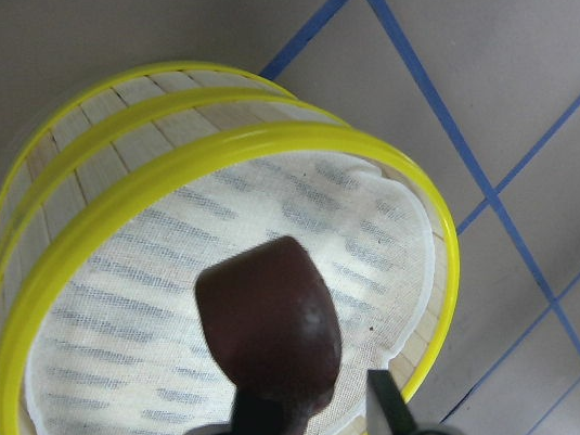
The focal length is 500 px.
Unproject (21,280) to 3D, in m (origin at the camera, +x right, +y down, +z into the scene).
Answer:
(-0.093, 0.022, 0.171)

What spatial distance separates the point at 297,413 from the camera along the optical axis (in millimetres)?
138

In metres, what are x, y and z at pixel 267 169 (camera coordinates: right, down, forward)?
(-0.010, -0.021, 0.218)

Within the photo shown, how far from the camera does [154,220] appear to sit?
0.203 meters

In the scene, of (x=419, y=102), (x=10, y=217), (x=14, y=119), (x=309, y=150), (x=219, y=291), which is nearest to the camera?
(x=219, y=291)

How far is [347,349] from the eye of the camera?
0.303m

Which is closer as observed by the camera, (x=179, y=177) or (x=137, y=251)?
(x=179, y=177)

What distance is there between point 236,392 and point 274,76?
205 mm

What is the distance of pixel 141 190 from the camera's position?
0.163m

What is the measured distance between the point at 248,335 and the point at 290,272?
0.020 meters

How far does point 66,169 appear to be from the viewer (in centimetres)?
19.4

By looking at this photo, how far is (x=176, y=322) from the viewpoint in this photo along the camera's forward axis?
0.233 m

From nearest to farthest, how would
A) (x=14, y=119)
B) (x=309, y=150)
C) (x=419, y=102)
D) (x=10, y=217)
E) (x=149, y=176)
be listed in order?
(x=149, y=176), (x=309, y=150), (x=10, y=217), (x=14, y=119), (x=419, y=102)

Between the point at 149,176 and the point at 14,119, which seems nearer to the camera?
the point at 149,176

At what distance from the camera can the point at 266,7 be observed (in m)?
0.277

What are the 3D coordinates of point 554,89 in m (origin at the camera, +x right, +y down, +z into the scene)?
(0.222, -0.108, 0.426)

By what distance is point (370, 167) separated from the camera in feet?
0.747

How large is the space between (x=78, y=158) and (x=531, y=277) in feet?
1.631

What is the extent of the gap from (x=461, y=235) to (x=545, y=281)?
0.178m

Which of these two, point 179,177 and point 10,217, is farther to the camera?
point 10,217

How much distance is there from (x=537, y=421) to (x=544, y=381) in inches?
3.60

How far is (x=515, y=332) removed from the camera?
58.2 cm

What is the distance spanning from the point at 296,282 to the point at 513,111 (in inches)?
13.61
